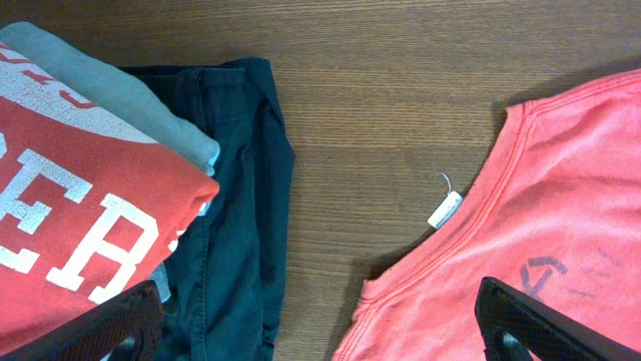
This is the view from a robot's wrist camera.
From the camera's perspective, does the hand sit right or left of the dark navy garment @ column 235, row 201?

right

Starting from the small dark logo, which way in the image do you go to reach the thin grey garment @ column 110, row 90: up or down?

up

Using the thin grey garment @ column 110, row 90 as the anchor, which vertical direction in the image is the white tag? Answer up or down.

down

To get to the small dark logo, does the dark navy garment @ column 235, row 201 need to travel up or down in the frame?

down

